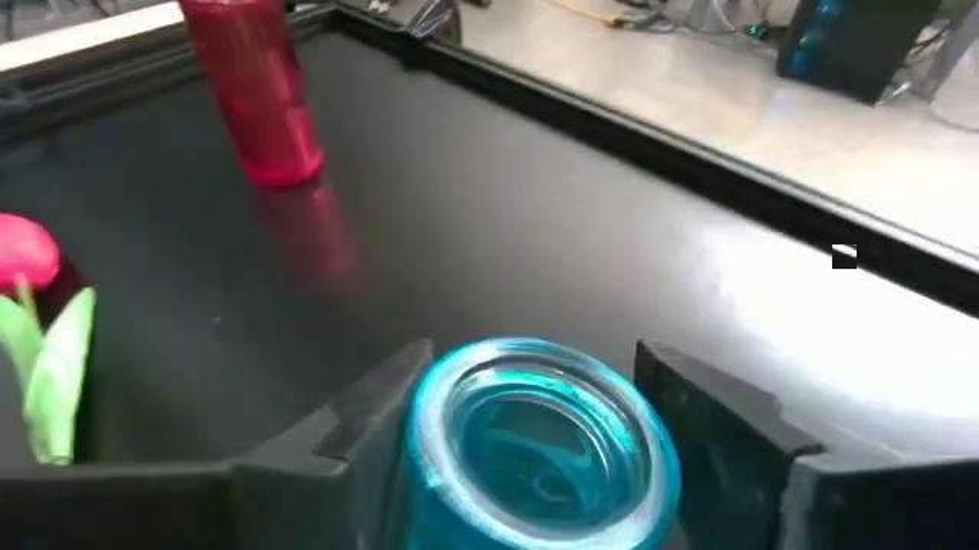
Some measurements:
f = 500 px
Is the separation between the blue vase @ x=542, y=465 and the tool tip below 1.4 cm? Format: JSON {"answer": false}
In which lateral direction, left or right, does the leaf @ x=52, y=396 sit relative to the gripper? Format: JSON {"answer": "left"}
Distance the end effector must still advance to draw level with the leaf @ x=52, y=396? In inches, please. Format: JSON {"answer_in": 3.2}
